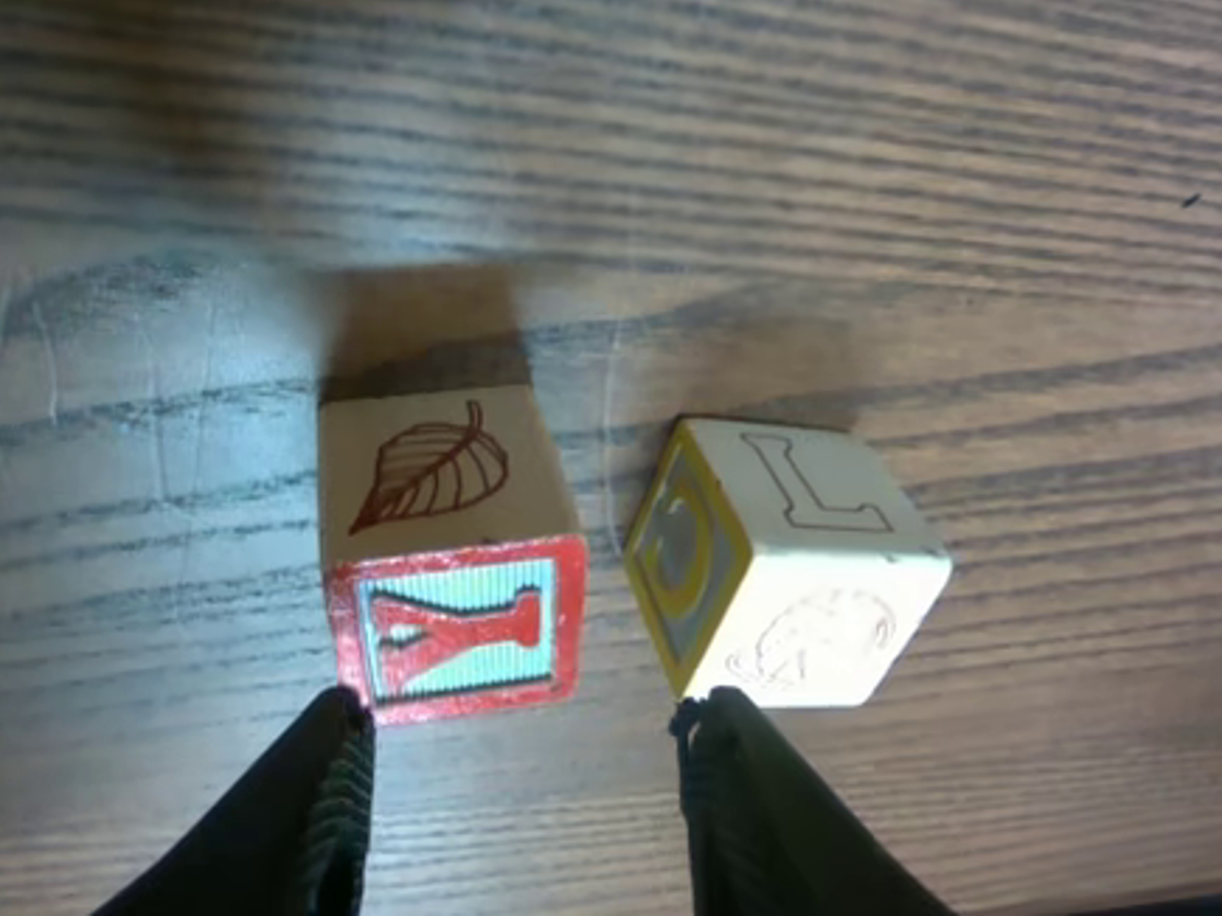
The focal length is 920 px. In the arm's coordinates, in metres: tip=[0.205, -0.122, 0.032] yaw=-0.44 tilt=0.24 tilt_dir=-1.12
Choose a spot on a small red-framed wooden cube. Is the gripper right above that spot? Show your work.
Small red-framed wooden cube: at (456, 580)
Where the gripper would land: (488, 627)
Offset right in the image ≈ -0.003 m
Offset up in the image ≈ 0.009 m
Image right, in the arm's axes = (cos(yaw), sin(yaw)) = (cos(-0.44), sin(-0.44)) = (0.905, -0.426)
Image up, in the arm's axes = (-sin(yaw), cos(yaw)) = (0.426, 0.905)
Move = offset right · image right + offset up · image up = -0.003 · (0.905, -0.426) + 0.009 · (0.426, 0.905) = (0.001, 0.009) m
Goal = tip + move = (0.205, -0.122) + (0.001, 0.009) = (0.206, -0.113) m
Length of the move = √(0.001² + 0.009²) = 0.009 m
Lined up (within 0.02 m)? 0.009 < 0.02, so yes
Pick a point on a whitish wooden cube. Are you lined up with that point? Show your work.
Whitish wooden cube: at (799, 580)
Where the gripper would land: (488, 627)
Offset right in the image ≈ 0.039 m
Offset up in the image ≈ 0.001 m
Image right, in the arm's axes = (cos(yaw), sin(yaw)) = (cos(-0.44), sin(-0.44)) = (0.905, -0.426)
Image up, in the arm's axes = (-sin(yaw), cos(yaw)) = (0.426, 0.905)
Move = offset right · image right + offset up · image up = 0.039 · (0.905, -0.426) + 0.001 · (0.426, 0.905) = (0.036, -0.016) m
Goal = tip + move = (0.205, -0.122) + (0.036, -0.016) = (0.241, -0.138) m
Length of the move = √(0.036² + (-0.016)²) = 0.039 m
Lined up (within 0.02 m)? 0.039 ≥ 0.02, so no
